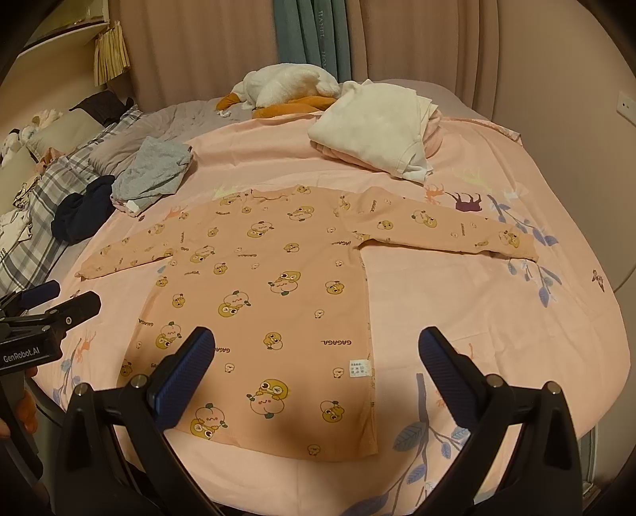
<question>Check the photo: how much farther is the point at (385, 187) than the point at (396, 240)?</question>
<answer>by 10.3 cm</answer>
<question>In this picture, how far from the camera is the point at (192, 209)?</question>
<answer>Depth: 51.9 cm.</answer>
<question>what depth is the point at (265, 206) at</question>
<answer>Somewhere near 48.4 cm.</answer>
<question>am i right that the point at (209, 372) is further from camera than the point at (519, 210)</question>
<answer>No.</answer>
<question>What is the true 3D distance from the point at (192, 209) to the point at (209, 372)?</question>
<answer>They're about 40.0 cm apart.</answer>
